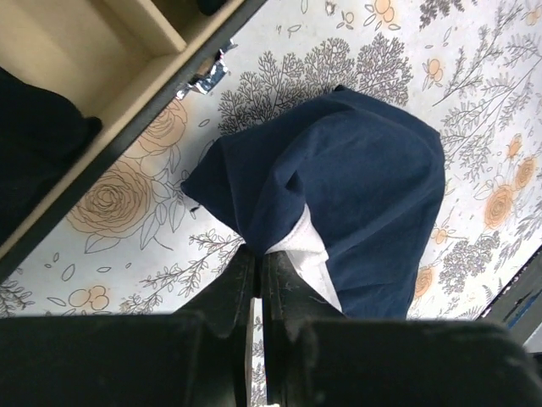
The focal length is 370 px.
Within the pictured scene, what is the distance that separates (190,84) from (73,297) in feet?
0.384

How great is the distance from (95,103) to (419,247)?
219mm

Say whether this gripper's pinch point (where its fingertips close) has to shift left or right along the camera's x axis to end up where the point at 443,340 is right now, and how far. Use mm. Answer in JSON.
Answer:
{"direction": "right", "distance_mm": 18}

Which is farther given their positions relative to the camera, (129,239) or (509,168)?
(509,168)

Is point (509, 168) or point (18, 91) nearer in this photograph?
point (18, 91)

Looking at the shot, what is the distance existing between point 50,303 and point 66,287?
0.033ft

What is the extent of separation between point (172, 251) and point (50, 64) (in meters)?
0.097

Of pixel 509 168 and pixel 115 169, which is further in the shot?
pixel 509 168

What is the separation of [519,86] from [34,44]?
1.077ft

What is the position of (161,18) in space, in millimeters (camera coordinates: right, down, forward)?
(-33, -56, 110)

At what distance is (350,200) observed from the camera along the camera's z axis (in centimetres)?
21.4

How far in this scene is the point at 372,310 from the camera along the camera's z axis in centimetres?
26.5

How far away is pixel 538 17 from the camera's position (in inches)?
10.84

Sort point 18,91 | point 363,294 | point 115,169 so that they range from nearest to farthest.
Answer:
point 18,91, point 115,169, point 363,294

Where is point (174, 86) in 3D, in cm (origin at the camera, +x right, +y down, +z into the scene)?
(-3.1, -3.7, 11.7)

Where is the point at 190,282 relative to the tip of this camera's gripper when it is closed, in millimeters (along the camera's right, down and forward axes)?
(-41, 23, 48)

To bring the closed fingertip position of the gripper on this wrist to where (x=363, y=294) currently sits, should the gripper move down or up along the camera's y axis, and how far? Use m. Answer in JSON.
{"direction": "down", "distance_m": 0.044}

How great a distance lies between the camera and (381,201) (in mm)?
221

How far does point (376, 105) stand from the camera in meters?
0.203

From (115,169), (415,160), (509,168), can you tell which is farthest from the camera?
(509,168)

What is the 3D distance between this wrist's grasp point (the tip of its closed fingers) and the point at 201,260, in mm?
59

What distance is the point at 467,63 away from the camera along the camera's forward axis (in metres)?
0.253

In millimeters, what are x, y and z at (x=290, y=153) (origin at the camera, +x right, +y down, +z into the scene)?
(7, -19, 141)

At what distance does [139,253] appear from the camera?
0.178 meters

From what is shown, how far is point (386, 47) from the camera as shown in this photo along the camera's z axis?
0.703ft

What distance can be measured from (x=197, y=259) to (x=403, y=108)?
0.525 feet

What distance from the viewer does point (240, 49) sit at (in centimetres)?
17.3
